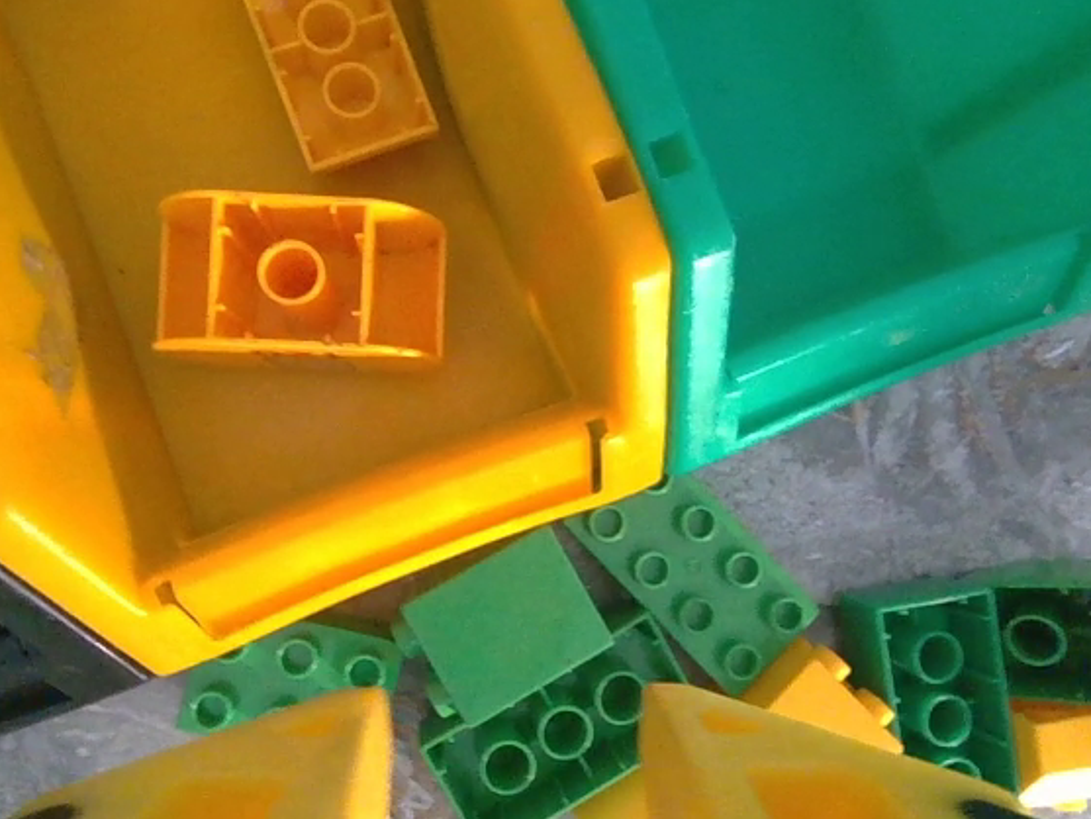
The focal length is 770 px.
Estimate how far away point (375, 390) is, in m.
0.197
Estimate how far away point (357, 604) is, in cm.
19.0
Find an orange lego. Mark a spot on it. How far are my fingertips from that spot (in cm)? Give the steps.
Where the fingertips would meet: pixel (512, 729), depth ≈ 9.3 cm
Orange lego: pixel (328, 28), depth ≈ 18.2 cm
Ahead = object depth − fingertip depth = 18.2 − 9.3 = 8.9 cm
Right of the fingertips ≈ -4.3 cm
Down from the fingertips ≈ -13.3 cm
Straight-line distance = √(ahead² + right² + down²) = √(8.9² + (-4.3)² + (-13.3)²) = 16.6 cm
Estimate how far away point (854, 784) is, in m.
0.068
